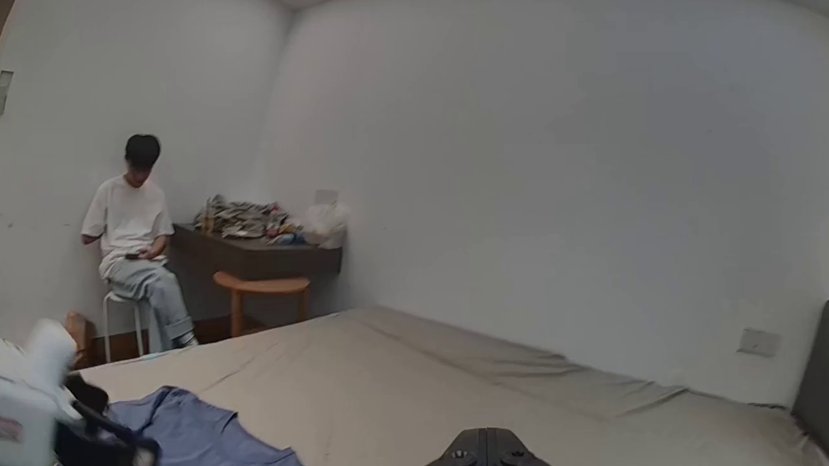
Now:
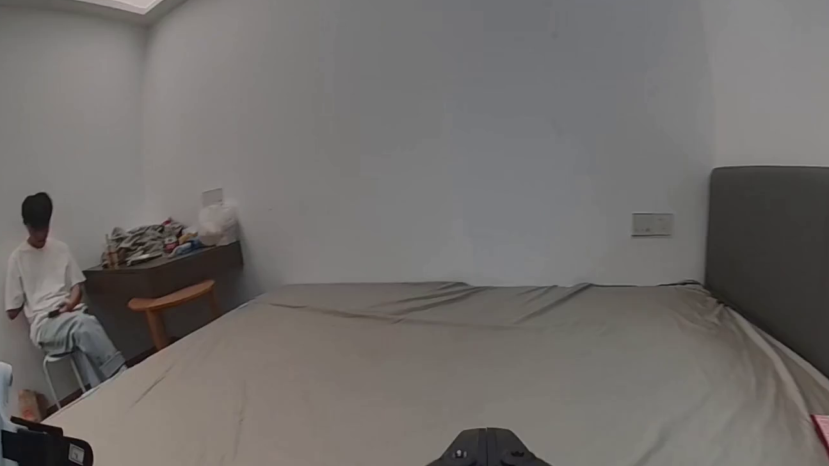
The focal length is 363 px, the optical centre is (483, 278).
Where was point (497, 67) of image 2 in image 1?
[647, 150]
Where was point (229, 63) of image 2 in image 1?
[373, 71]
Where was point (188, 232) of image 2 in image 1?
[291, 223]
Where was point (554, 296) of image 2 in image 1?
[652, 394]
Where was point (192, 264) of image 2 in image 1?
[289, 257]
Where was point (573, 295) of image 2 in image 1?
[670, 397]
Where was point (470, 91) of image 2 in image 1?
[616, 168]
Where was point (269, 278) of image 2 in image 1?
[363, 294]
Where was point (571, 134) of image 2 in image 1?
[705, 235]
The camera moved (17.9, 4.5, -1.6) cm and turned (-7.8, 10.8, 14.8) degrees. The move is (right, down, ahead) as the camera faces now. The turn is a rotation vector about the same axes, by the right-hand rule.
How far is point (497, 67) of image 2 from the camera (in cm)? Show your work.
In image 1: (647, 150)
Lens distortion: too large to triangulate
Depth by eye ~ 131.1 cm
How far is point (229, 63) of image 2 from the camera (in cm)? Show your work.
In image 1: (373, 71)
Lens distortion: too large to triangulate
Depth by eye ~ 142.3 cm
